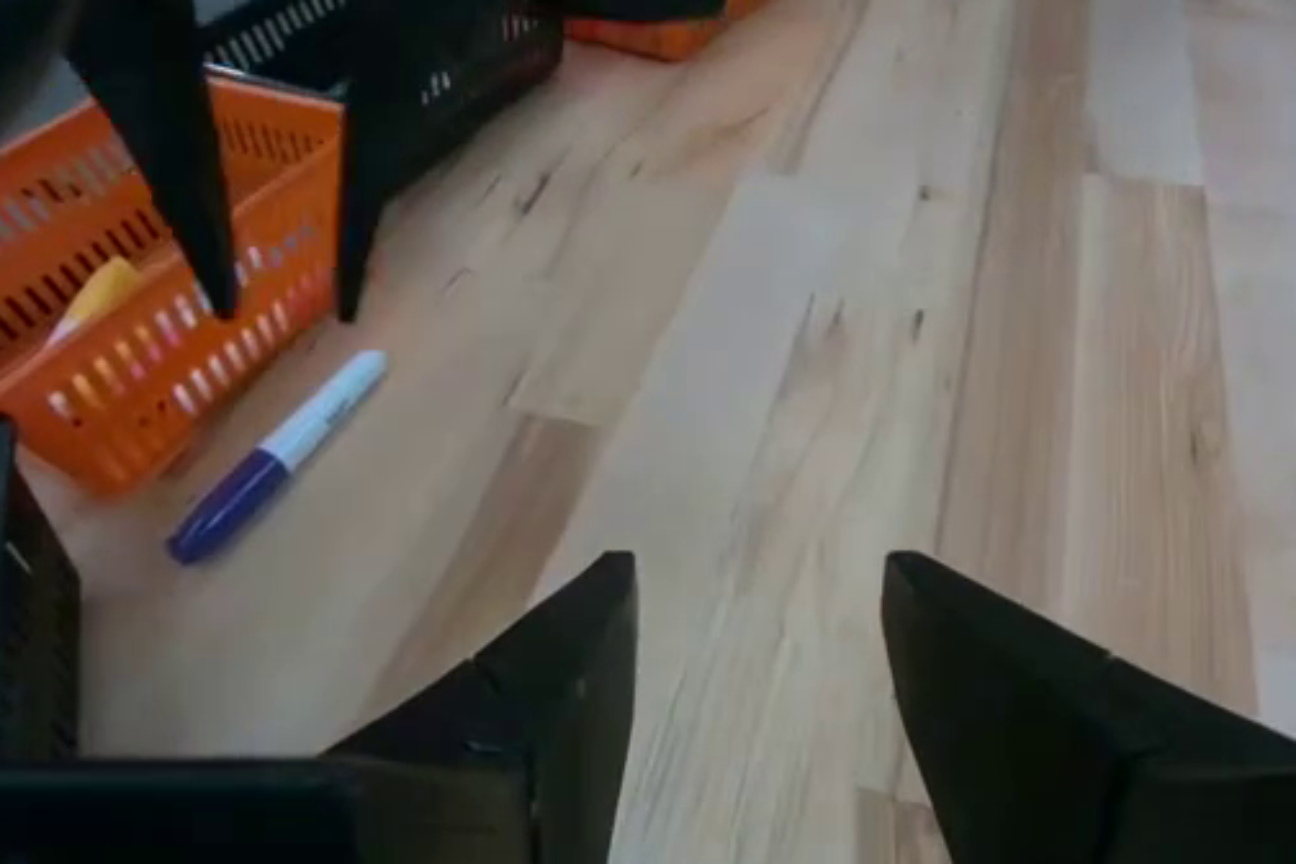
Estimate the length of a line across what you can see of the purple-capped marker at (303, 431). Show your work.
Physical size ≈ 8.7 cm
Opposite edges: (176, 559), (381, 353)
Size in pixels = √((381 - 176)² + (559 - 353)²) = 291 px
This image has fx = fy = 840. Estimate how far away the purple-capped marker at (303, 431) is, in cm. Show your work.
Depth = focal length · physical size / size in pixels = 840 · 8.7 / 291 = 25.1 cm
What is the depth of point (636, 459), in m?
0.249
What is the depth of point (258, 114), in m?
0.297
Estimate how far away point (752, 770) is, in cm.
18.7
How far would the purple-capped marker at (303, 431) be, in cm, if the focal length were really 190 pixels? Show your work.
Depth = focal length · physical size / size in pixels = 190 · 8.7 / 291 = 5.7 cm
